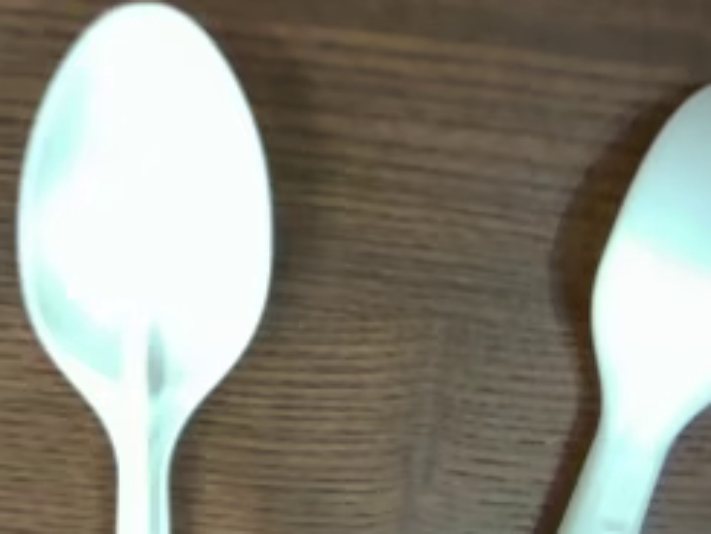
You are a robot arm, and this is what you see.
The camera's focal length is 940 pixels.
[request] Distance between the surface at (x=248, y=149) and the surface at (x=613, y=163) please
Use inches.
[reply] 2.4 in
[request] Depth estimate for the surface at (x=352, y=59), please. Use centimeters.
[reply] 14.9 cm
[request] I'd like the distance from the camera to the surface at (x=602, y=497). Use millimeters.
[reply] 169 mm
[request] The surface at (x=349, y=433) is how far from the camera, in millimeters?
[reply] 162 mm
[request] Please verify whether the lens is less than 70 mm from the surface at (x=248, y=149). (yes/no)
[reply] no
